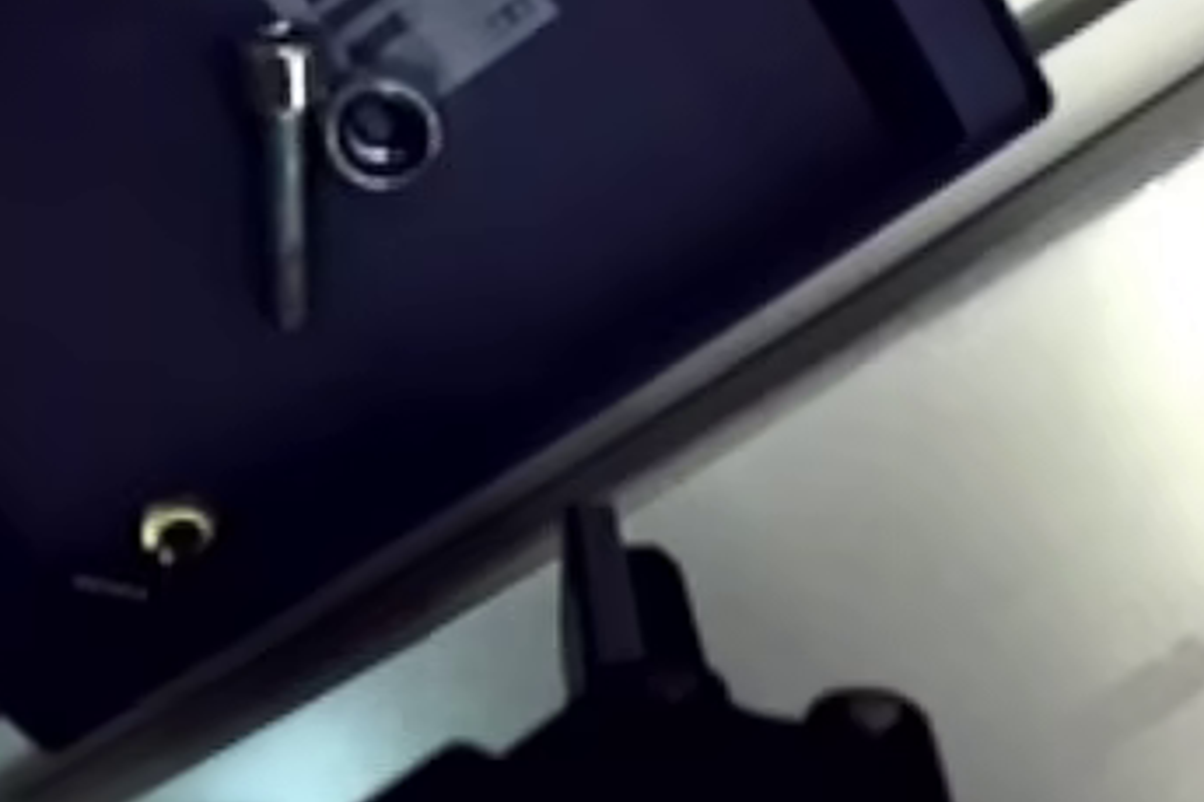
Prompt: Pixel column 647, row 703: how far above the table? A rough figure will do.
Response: Approx. 11 cm

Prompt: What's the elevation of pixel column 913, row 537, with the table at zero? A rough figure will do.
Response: Approx. 0 cm

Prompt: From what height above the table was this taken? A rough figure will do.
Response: Approx. 21 cm

